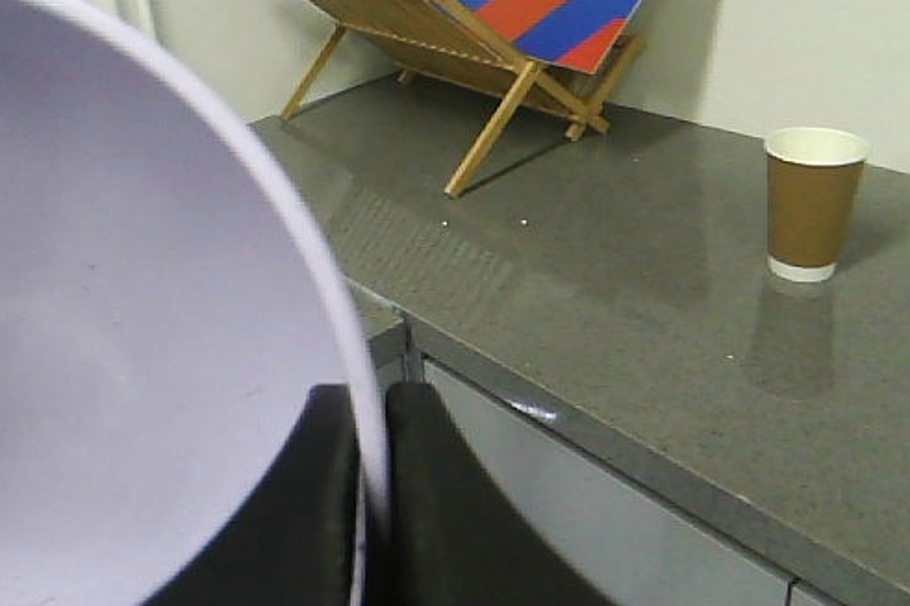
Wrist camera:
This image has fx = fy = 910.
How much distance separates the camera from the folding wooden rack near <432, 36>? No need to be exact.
The depth is 118 cm.
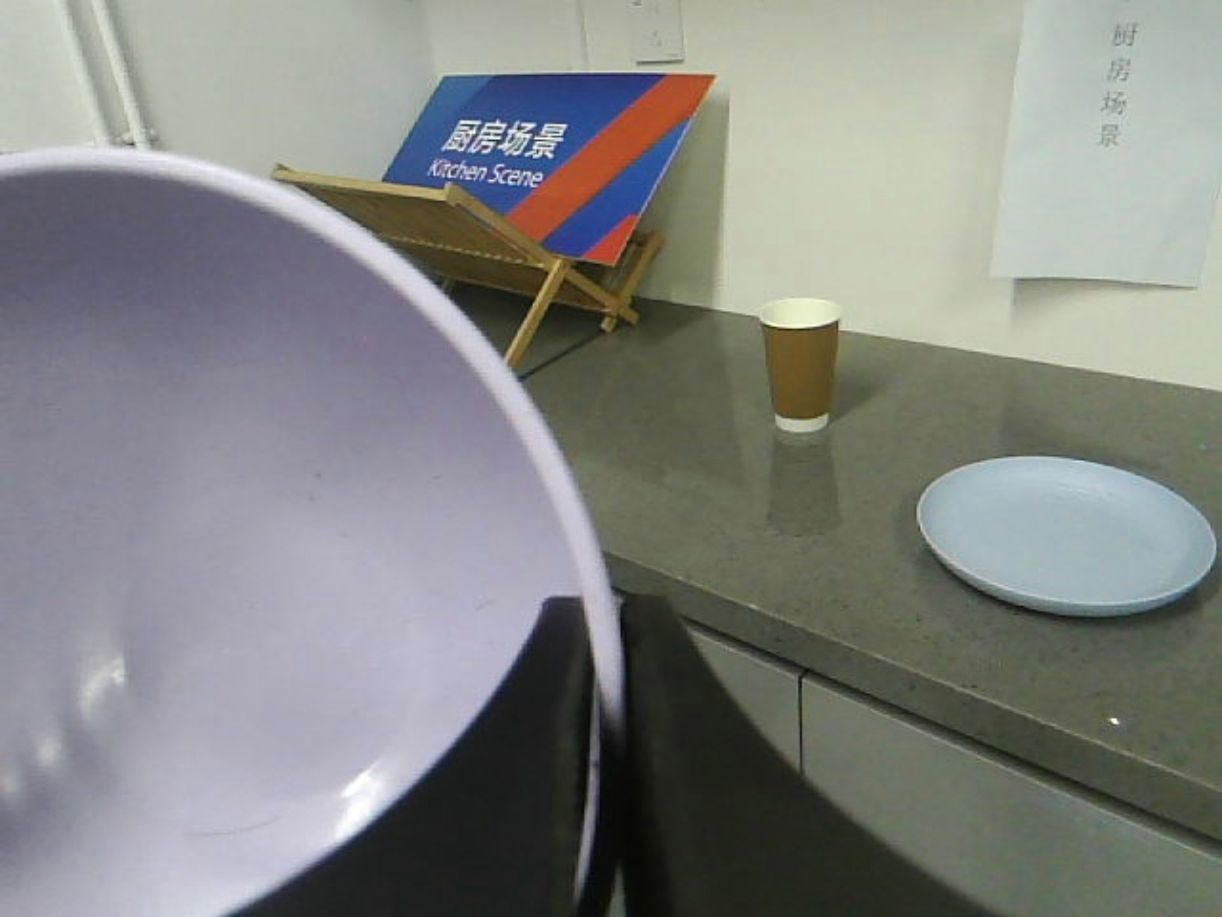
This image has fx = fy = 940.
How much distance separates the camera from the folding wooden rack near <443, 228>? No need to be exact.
The depth is 126 cm.
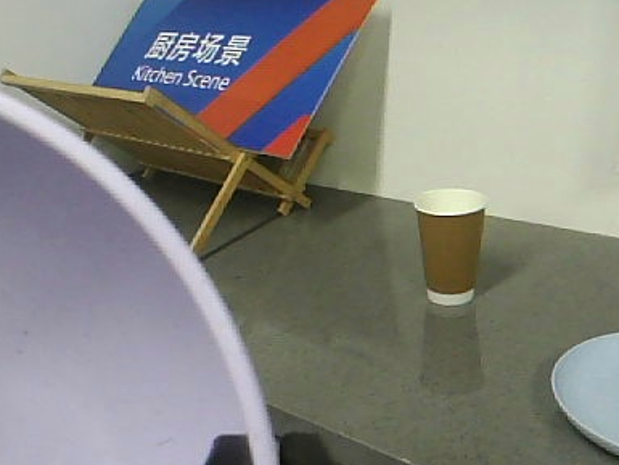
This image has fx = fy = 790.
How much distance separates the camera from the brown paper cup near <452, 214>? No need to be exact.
The depth is 94 cm.
